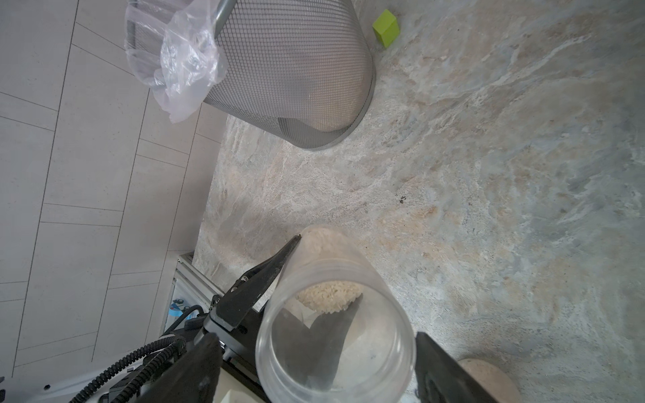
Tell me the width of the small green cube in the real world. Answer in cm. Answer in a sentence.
The small green cube has a width of 4.4 centimetres.

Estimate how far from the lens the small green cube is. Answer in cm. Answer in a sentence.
Measured from the camera, the small green cube is 37.0 centimetres away.

